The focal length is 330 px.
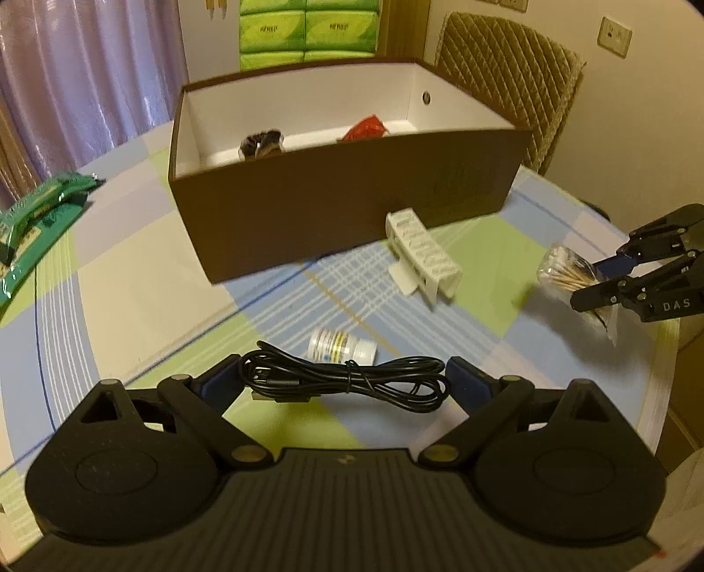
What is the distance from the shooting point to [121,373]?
0.219 meters

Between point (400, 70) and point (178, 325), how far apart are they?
0.441 meters

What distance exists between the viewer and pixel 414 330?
26.0 centimetres

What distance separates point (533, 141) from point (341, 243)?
0.728 metres

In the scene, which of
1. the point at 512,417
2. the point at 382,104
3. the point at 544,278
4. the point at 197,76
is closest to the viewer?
the point at 512,417

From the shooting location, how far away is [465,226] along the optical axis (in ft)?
1.119

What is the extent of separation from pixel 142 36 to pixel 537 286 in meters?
1.425

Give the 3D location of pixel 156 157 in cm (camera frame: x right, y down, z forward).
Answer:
(-29.3, -18.9, 41.7)

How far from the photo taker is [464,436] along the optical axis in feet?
0.212

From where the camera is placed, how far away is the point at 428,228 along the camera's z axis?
1.087ft

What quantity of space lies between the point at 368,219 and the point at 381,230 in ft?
0.083

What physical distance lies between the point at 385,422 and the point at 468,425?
156 millimetres

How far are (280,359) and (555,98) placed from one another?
2.851ft

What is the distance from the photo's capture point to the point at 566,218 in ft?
1.189

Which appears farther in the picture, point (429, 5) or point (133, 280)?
point (429, 5)

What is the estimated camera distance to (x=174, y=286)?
276 mm

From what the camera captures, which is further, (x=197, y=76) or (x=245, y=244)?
(x=197, y=76)

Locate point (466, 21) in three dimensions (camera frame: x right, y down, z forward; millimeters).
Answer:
(329, -712, 650)

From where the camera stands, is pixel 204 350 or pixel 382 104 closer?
pixel 204 350

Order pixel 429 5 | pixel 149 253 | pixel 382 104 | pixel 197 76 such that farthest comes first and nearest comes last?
pixel 197 76
pixel 429 5
pixel 382 104
pixel 149 253

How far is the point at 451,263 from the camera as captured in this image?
0.803ft

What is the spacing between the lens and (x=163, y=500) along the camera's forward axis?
0.042 meters

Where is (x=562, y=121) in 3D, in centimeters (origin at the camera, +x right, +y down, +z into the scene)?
(56.0, -41.2, 64.4)
